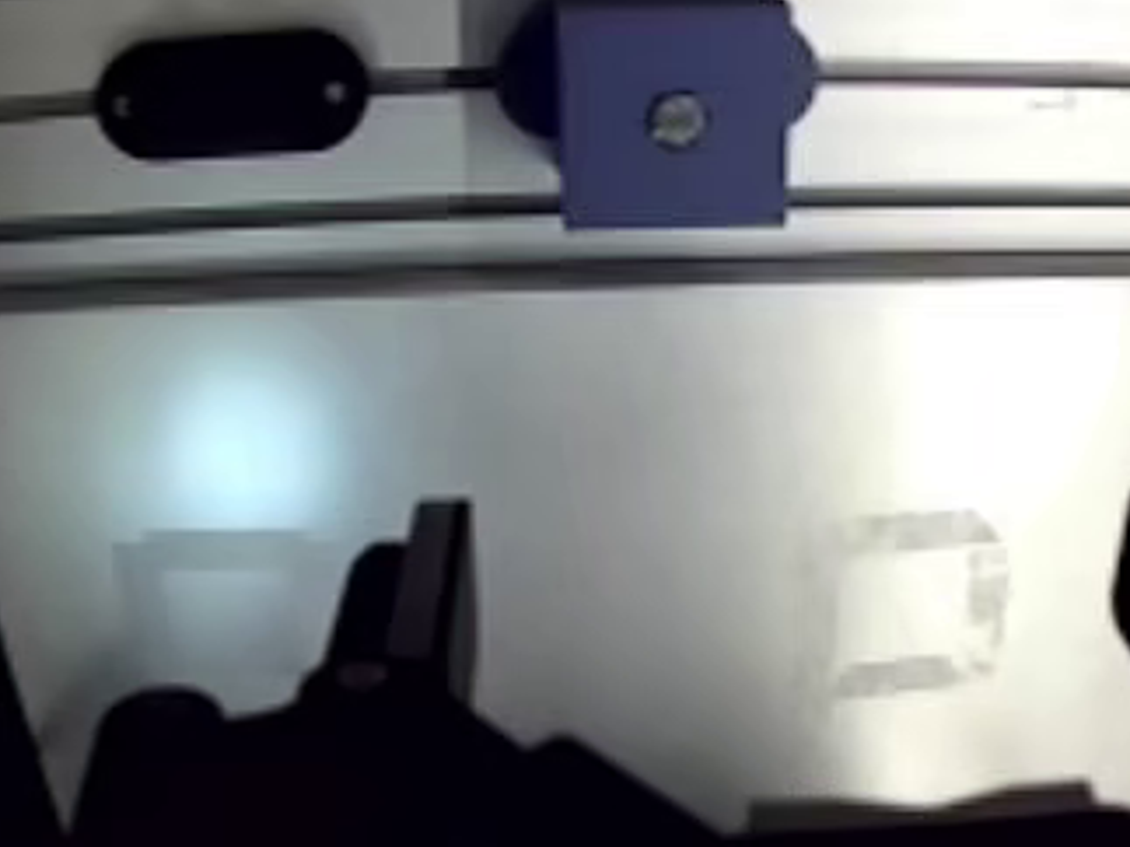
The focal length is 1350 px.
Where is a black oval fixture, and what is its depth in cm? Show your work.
Pixel: (236, 92)
Opposite edges: (228, 37), (236, 156)
Size in pixels = sqrt((236 - 228)^2 + (156 - 37)^2) = 119 px
Physical size: about 4.4 cm
Distance from the camera = focal length * physical size / size in pixels = 1350 * 4.4 / 119 = 49.9 cm
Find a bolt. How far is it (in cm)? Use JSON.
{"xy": [676, 113], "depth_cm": 42.8}
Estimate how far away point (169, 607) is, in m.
0.571
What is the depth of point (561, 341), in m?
0.524
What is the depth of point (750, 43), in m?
0.417
